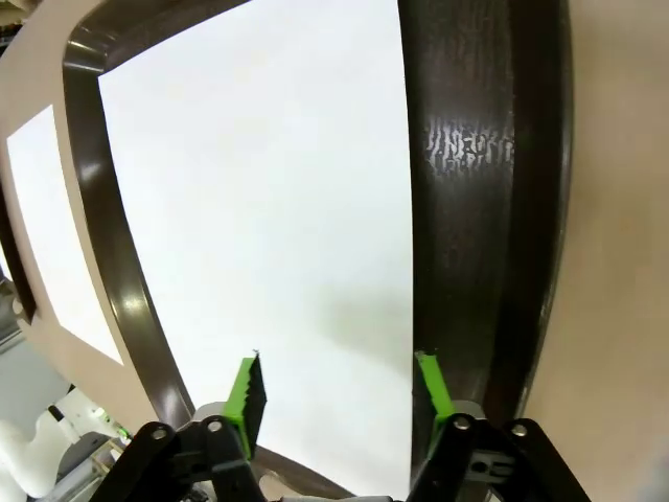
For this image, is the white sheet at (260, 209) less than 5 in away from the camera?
no
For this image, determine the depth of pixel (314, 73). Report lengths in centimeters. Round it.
14
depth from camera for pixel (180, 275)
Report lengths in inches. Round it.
9
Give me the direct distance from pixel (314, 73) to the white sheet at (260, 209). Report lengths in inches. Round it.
3
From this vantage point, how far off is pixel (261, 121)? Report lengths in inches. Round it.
6
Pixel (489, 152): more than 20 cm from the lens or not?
no
